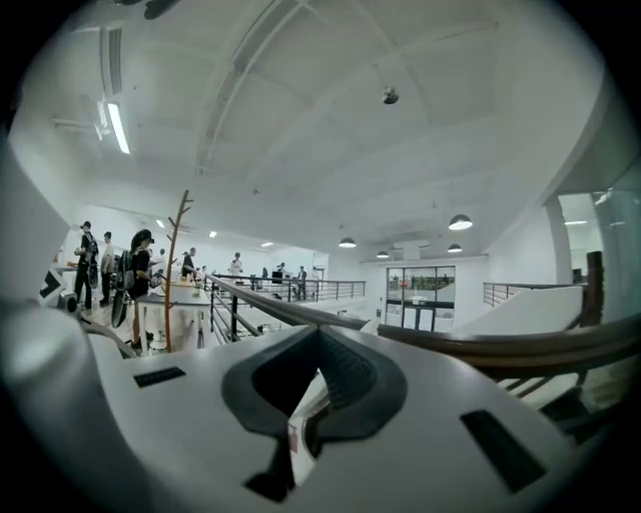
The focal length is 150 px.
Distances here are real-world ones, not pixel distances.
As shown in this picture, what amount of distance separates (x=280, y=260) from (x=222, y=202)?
9.181 feet

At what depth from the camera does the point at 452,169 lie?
240.0 cm

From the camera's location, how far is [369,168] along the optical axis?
3.04 m

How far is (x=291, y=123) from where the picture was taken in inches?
84.67

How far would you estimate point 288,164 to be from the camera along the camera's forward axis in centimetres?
311.1

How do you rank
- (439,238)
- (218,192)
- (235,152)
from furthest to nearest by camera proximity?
(439,238), (218,192), (235,152)

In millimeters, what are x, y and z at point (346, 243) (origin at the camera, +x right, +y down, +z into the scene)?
(738, -280, 4587)

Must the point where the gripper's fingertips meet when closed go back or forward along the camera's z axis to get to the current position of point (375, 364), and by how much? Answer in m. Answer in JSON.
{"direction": "back", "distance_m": 0.053}

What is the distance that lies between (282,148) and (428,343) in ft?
11.51

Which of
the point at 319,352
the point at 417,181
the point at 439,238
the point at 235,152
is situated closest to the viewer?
the point at 319,352

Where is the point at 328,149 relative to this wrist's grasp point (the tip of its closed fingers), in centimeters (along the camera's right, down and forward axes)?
(12.9, -212.2, 258.5)

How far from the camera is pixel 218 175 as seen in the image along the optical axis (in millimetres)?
3197

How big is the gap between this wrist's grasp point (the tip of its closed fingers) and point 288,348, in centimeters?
3.3

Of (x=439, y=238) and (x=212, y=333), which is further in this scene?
(x=439, y=238)

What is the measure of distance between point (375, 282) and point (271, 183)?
18.092 feet

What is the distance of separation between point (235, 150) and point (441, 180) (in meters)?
4.62

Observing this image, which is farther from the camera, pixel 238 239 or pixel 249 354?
pixel 238 239

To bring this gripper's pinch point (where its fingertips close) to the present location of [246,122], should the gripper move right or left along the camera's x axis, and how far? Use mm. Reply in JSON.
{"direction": "left", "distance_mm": 1327}

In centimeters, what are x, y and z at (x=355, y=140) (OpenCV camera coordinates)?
(62.0, -210.3, 242.6)

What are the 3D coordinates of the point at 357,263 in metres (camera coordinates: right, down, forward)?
(1.519, 0.429, 6.440)

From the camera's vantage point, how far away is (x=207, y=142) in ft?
7.06

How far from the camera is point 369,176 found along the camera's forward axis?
3.26m

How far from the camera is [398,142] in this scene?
2.28 m

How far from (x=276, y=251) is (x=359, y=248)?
11.389ft

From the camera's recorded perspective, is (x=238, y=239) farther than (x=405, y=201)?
Yes

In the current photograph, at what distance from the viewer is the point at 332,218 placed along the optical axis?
5305mm

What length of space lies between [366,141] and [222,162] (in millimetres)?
3173
